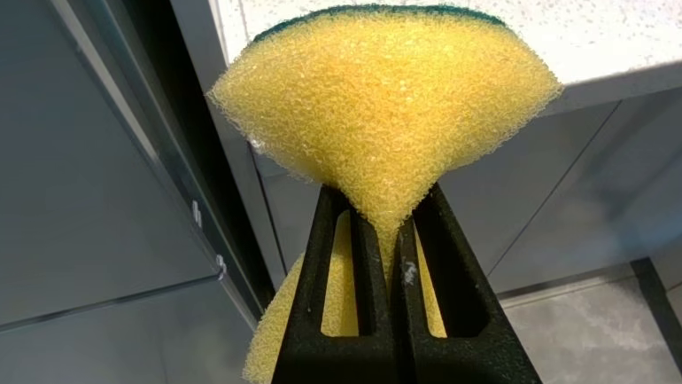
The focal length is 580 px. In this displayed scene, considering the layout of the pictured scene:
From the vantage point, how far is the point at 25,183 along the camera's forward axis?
23.5cm

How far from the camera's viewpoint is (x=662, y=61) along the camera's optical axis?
412 millimetres

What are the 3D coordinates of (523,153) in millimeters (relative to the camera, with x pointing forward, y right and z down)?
(525, 166, -35)

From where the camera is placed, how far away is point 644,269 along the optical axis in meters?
1.18

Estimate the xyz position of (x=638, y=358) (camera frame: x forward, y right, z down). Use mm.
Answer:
(1143, 586, 328)

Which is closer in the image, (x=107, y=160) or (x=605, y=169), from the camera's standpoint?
(x=107, y=160)

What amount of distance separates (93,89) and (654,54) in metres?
0.39

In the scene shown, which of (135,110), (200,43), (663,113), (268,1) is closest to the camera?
(135,110)

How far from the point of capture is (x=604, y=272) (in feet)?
3.93

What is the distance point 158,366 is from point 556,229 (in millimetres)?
528

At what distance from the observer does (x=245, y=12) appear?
38.8cm

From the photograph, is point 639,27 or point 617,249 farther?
point 617,249

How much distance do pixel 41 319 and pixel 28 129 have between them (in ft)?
0.76

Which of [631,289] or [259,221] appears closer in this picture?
[259,221]

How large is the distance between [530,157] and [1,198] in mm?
433

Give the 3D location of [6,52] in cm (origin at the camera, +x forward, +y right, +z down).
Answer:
(17.1, -10.1, -4.2)

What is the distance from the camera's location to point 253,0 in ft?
1.29

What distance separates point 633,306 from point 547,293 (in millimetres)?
173

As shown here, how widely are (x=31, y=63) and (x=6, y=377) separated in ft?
1.39

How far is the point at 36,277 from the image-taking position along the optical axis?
322mm

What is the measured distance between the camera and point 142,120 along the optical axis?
235 millimetres

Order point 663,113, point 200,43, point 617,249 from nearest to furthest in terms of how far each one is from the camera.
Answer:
point 200,43 < point 663,113 < point 617,249

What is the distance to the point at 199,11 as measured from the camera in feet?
0.90
